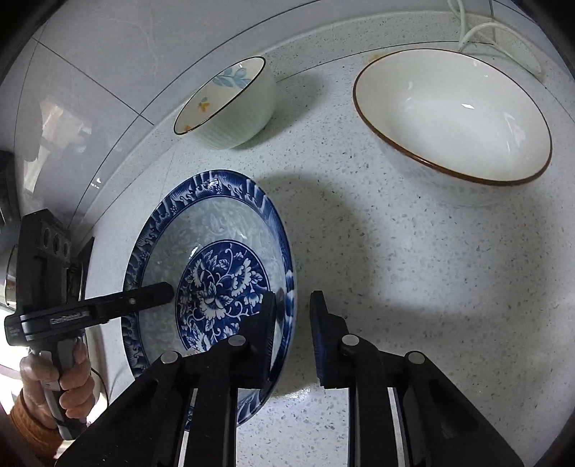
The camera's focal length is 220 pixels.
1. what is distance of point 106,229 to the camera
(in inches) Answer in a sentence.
Relative to the camera, point 106,229 sits at a depth of 15.4in.
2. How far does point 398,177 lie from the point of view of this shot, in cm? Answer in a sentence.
The distance between the lens and point 398,177 is 11.7cm.
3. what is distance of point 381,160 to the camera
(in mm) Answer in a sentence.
Point 381,160 is at a depth of 126mm.
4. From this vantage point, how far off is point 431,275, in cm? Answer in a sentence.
The z-distance from the camera to point 431,275 is 9.2cm.
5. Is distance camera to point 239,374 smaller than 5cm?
No.
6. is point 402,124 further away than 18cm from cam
No.
